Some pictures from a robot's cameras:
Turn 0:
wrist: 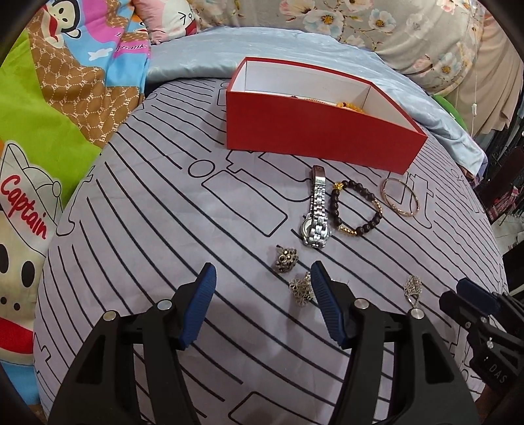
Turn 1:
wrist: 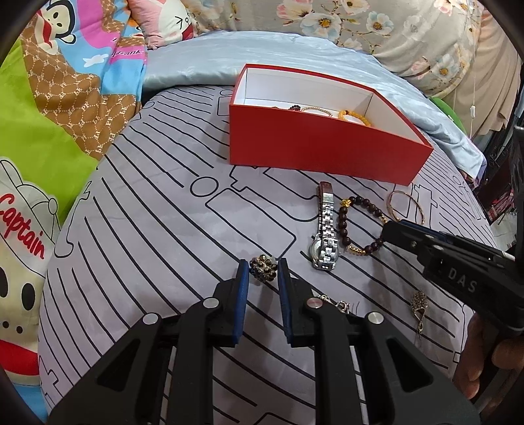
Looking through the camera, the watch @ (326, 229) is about 16.0 cm away.
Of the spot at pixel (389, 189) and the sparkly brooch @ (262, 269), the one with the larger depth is the spot at pixel (389, 189).
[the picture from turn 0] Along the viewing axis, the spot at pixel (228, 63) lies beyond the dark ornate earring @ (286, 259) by 17.3 cm.
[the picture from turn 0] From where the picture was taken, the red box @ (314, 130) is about 17.9 cm away.
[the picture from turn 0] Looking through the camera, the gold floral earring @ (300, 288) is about 13.1 cm away.
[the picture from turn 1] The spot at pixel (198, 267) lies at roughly 13.4 cm from the camera.
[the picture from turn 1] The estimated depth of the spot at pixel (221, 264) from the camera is 13.8 cm.
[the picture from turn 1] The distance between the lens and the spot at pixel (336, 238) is 16.2 cm.
